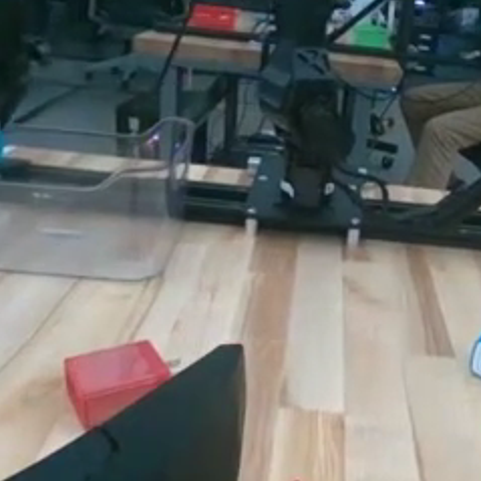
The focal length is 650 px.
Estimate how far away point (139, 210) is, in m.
0.549
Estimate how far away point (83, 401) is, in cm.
38.7
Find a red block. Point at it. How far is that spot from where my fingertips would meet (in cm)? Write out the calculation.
Where the fingertips would meet: at (382, 373), depth ≈ 11.0 cm
Red block: at (113, 375), depth ≈ 40.3 cm
Ahead = object depth − fingertip depth = 40.3 − 11.0 = 29.3 cm
Right of the fingertips ≈ -13.9 cm
Down from the fingertips ≈ 5.3 cm
Distance = √(ahead² + right² + down²) = √(29.3² + (-13.9)² + 5.3²) = 32.9 cm
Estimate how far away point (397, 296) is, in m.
0.594
